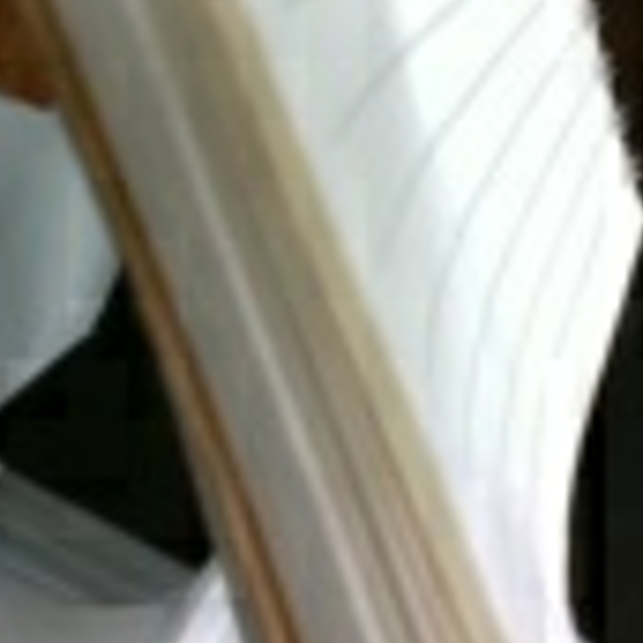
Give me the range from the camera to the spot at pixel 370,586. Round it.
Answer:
3 in
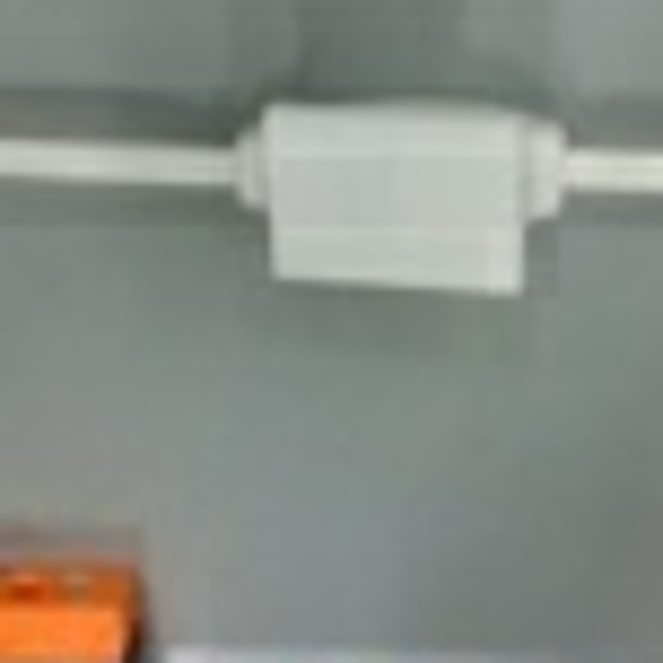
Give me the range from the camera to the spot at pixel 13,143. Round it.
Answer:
10 in
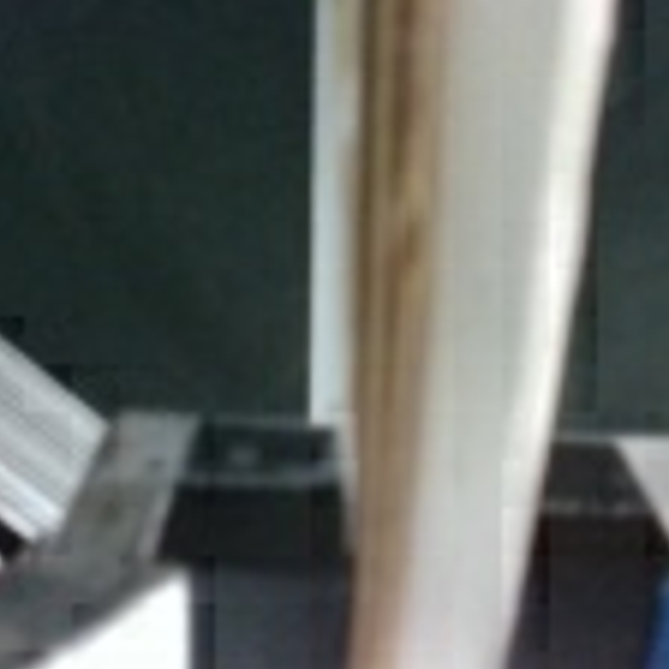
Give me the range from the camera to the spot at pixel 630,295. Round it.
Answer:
19 in
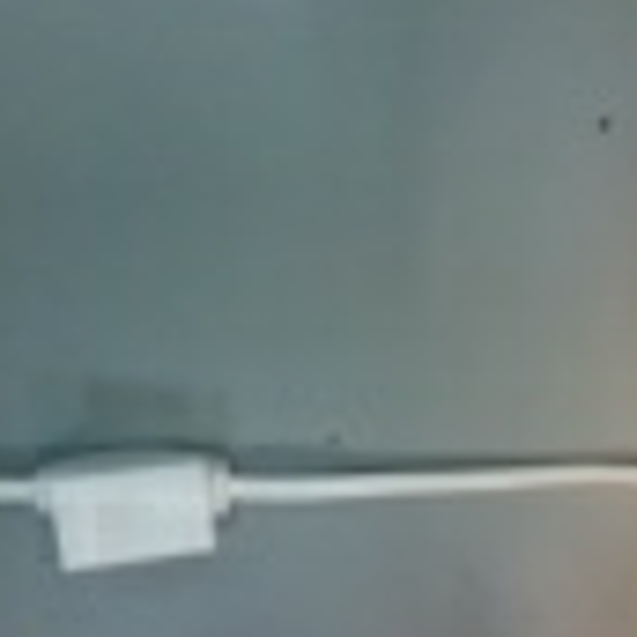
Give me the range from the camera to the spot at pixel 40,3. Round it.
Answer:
12 in
